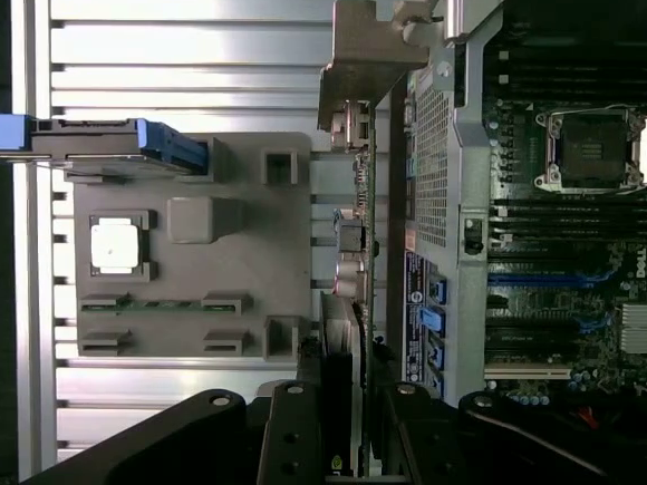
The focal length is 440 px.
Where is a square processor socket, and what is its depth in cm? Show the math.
Location: (592, 144)
Opposite edges: (547, 151), (639, 151)
Size in pixels = 639 - 547 = 92 px
Real size: about 8.1 cm
Depth = focal length * real size / size in pixels = 440 * 8.1 / 92 = 38.7 cm
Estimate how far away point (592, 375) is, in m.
0.396
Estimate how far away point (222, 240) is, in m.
0.406
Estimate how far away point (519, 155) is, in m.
0.387
